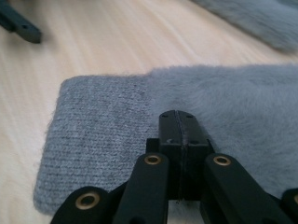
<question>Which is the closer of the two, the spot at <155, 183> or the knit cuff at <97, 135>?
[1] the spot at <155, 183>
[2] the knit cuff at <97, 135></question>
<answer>1</answer>
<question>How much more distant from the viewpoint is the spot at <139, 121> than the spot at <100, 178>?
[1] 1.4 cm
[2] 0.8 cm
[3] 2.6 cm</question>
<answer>3</answer>
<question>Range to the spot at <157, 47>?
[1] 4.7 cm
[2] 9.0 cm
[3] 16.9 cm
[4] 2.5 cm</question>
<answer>3</answer>
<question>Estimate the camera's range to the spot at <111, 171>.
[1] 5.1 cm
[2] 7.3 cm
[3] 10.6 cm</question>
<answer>3</answer>
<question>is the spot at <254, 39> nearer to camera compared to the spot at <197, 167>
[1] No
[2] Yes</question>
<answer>1</answer>
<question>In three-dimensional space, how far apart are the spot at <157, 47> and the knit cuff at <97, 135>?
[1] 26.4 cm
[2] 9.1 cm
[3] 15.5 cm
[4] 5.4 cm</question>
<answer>2</answer>
